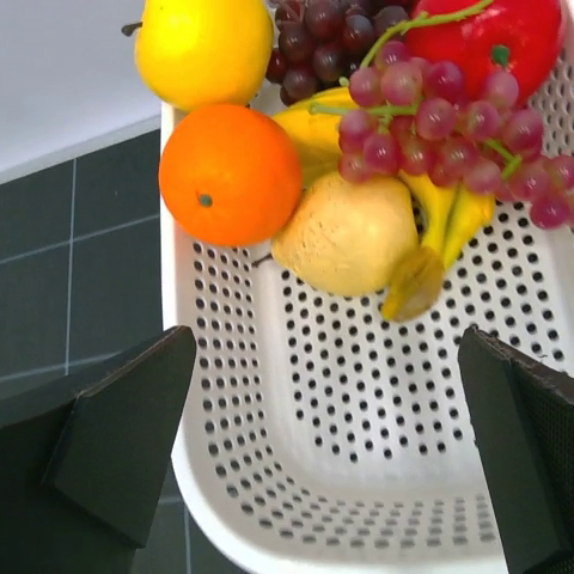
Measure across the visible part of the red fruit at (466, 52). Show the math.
Real size ≈ 7.0 cm
Edge pixels: (410, 52), (559, 52)
Size in the image = 559 - 410 = 149 px
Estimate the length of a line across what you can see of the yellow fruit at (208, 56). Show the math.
Real size ≈ 7.1 cm
Edge pixels: (135, 56), (269, 56)
Size in the image = 269 - 135 = 134 px
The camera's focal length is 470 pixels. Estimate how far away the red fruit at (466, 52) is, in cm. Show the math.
Depth = focal length * real size / size in the image = 470 * 7.0 / 149 = 22.1 cm
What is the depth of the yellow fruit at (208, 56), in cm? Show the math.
Depth = focal length * real size / size in the image = 470 * 7.1 / 134 = 24.9 cm
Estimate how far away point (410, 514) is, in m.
0.233
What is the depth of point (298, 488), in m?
0.269
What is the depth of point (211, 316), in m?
0.277
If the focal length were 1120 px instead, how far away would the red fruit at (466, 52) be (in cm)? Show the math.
Depth = focal length * real size / size in the image = 1120 * 7.0 / 149 = 52.6 cm
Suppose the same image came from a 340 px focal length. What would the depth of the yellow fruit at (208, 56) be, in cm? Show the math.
Depth = focal length * real size / size in the image = 340 * 7.1 / 134 = 18.0 cm
